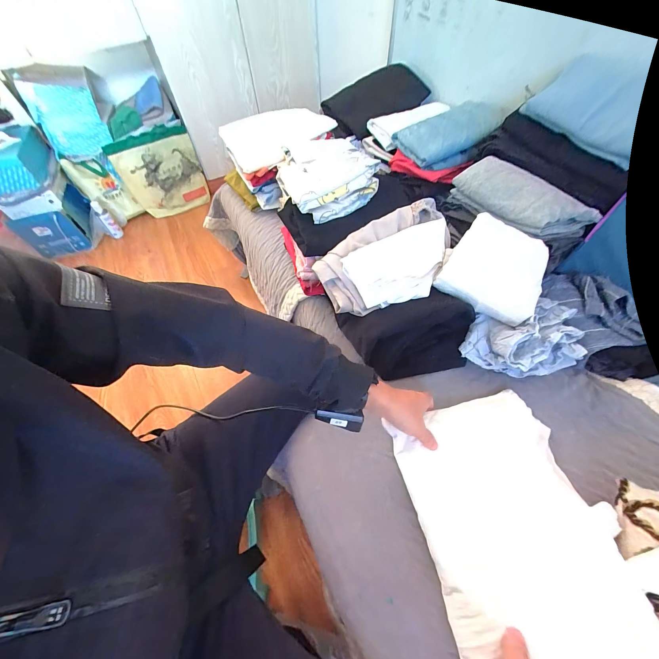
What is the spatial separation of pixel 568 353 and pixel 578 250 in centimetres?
25.1

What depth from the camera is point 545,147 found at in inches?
22.40

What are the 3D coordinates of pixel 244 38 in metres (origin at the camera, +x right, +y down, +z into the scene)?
(-0.433, -1.474, 1.451)

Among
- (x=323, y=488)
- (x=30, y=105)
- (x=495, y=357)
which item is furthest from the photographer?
(x=30, y=105)

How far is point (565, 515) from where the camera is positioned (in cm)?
38.9

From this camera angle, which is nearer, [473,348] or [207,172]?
[473,348]

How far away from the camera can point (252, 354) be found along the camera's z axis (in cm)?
32.1

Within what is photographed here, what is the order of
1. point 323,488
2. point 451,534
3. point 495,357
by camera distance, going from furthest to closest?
point 495,357 > point 323,488 > point 451,534

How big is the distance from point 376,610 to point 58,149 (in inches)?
85.83

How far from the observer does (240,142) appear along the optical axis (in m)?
0.831

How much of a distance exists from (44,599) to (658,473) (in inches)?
28.21

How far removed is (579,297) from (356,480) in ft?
1.779

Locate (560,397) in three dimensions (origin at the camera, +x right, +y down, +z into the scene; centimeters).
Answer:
(40.7, 12.1, 50.5)

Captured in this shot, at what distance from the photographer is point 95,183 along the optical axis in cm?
152.1

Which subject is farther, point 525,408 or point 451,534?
point 525,408

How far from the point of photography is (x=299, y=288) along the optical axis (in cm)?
70.2

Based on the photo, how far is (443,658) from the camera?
34.4 centimetres

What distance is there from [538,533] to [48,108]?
2254 millimetres

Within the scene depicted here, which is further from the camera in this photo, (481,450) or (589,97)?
(589,97)

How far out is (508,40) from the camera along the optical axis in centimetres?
88.7

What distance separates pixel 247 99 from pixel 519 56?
45.90 inches

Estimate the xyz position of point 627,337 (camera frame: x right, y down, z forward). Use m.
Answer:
(0.523, 0.014, 0.503)

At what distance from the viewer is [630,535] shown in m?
0.361
